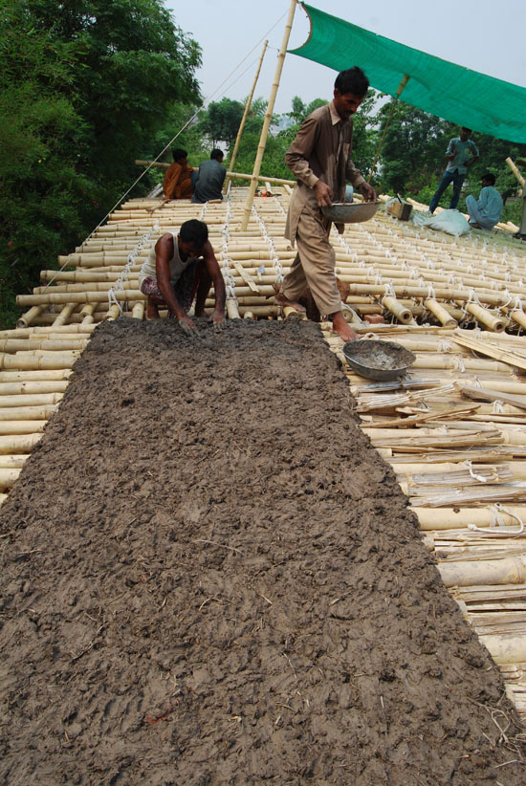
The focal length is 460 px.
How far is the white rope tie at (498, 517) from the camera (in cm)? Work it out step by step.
Endpoints: (467, 525), (525, 527)
Actual size ≈ 21.8 cm
Size in the image = √((525 − 467)² + (527 − 525)²) = 58 px
Distance from the camera = focal length × actual size ÷ size in the image = 460 × 21.8 ÷ 58 = 172.9 cm
